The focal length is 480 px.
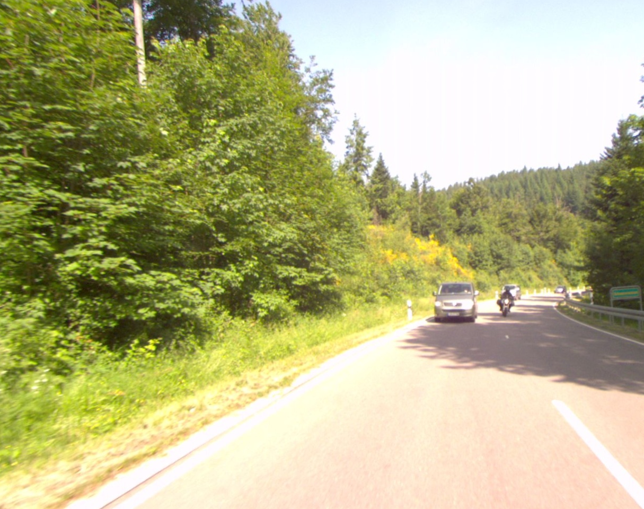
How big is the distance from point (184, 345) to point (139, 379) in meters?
2.74

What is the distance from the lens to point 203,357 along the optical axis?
459 inches

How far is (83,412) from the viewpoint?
7722 millimetres

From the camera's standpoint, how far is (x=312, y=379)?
9.31m

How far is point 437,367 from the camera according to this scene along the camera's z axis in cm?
974

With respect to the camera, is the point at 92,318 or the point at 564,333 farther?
the point at 564,333

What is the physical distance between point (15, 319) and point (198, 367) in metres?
3.18

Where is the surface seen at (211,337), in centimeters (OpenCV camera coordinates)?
(-242, 201, 1225)

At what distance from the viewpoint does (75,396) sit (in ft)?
25.7

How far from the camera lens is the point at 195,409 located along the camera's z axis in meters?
7.21

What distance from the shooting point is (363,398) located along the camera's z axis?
7435 millimetres

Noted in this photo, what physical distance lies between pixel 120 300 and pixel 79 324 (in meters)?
0.81

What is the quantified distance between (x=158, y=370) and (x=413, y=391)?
5.04 metres

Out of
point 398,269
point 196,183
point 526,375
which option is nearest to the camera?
point 526,375

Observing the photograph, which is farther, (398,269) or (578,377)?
(398,269)

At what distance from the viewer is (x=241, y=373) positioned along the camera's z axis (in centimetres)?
1097

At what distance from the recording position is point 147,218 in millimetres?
10313

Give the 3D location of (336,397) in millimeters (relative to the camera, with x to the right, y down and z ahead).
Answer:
(297, 2248, 7568)

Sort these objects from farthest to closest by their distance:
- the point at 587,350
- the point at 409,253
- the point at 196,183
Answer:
the point at 409,253 > the point at 196,183 > the point at 587,350

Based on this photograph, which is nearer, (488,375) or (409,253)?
(488,375)

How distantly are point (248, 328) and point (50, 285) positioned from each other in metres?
5.80

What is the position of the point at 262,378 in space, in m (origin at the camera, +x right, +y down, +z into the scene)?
(-1.03, 2.44, 9.74)

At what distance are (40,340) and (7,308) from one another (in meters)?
2.42
